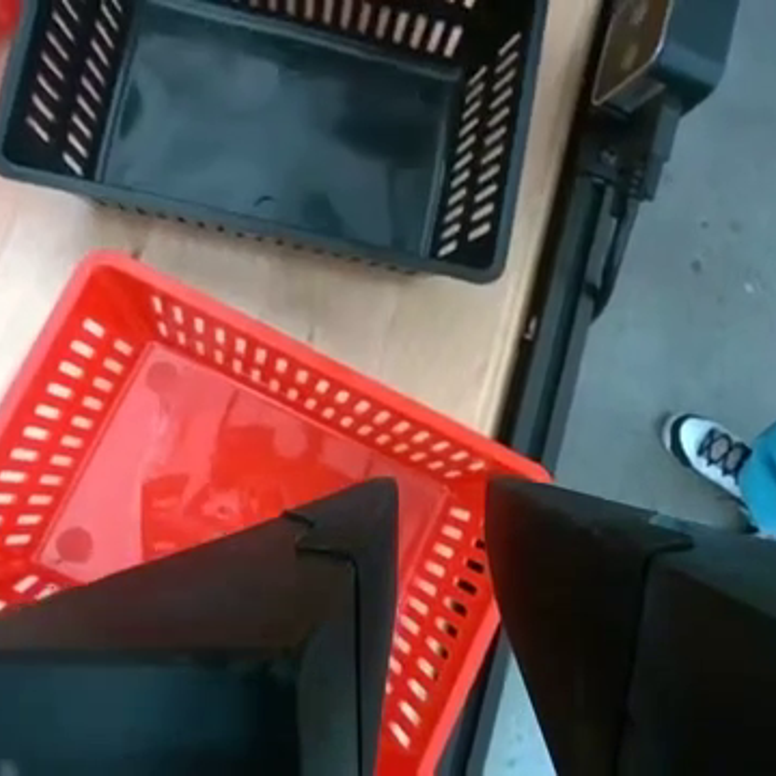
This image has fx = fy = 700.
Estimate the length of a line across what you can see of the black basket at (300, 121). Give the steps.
Actual size ≈ 16.2 cm
Edge pixels: (9, 61), (522, 143)
Apparent size = √((522 − 9)² + (143 − 61)²) = 520 px
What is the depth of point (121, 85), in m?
0.263
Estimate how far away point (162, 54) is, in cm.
26.7
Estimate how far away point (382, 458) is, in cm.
26.6
